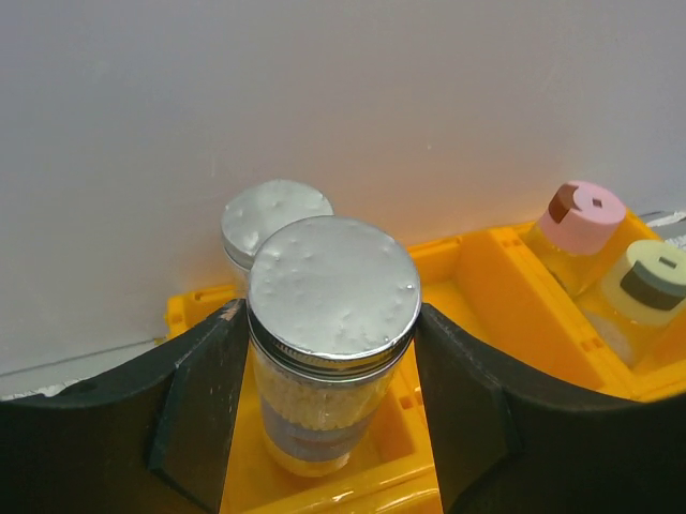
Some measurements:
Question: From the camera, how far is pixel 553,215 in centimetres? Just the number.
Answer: 30.4

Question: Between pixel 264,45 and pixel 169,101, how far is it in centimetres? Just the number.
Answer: 5.8

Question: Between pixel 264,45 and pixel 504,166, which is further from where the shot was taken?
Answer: pixel 504,166

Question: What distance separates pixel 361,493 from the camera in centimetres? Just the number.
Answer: 19.4

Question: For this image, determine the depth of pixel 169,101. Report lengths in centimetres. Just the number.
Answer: 22.1

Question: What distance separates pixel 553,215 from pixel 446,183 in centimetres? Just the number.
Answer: 8.2

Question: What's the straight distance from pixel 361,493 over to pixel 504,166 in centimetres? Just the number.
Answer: 26.8

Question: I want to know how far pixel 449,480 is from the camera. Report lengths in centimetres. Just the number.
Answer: 10.1

